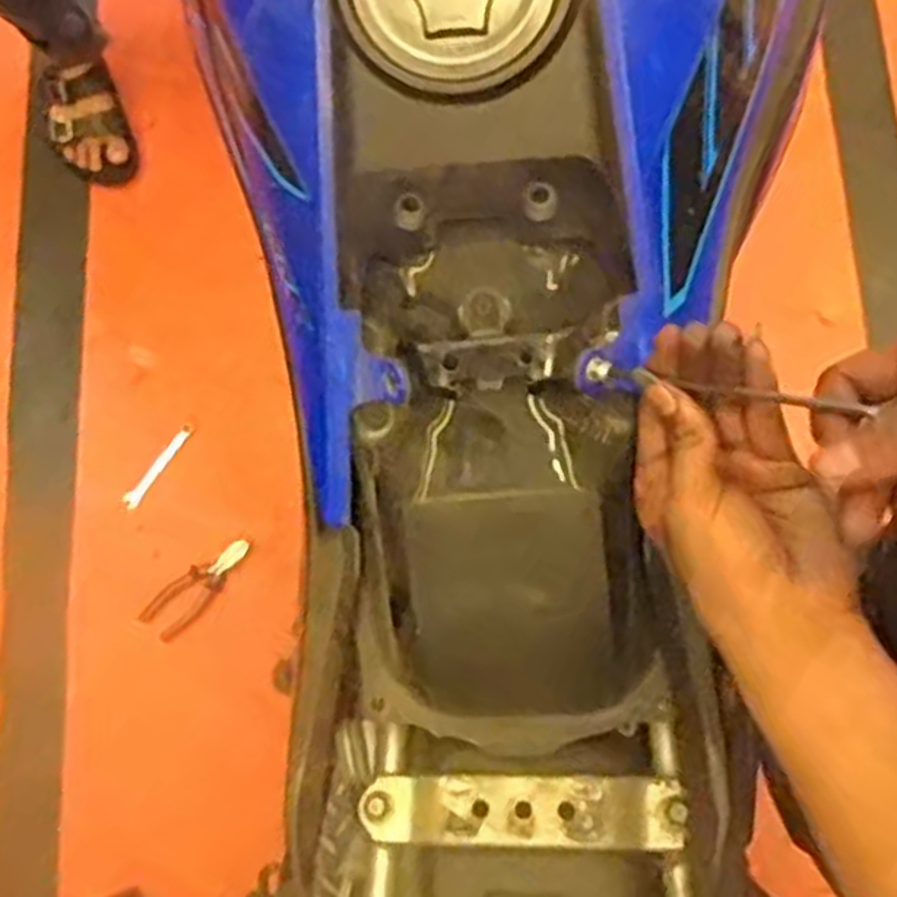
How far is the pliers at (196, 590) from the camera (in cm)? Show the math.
Opposite edges: (155, 629), (251, 541)
Real size across the view ≈ 17.2 cm
Apparent size = √((251 - 155)² + (629 - 541)²) = 130 px
Focal length ≈ 970 px
Distance from the camera = focal length · real size / apparent size = 970 · 17.2 / 130 = 128.3 cm
